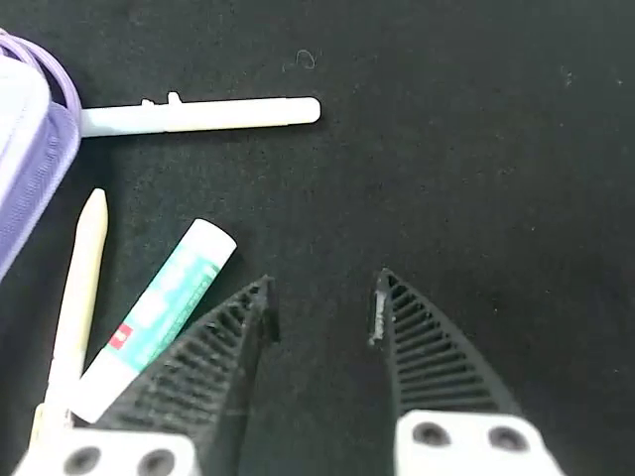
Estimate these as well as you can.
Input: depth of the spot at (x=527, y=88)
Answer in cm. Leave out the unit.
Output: 24
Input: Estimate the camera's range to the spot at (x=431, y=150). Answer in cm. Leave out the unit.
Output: 22
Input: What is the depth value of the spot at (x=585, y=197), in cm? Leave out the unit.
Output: 21
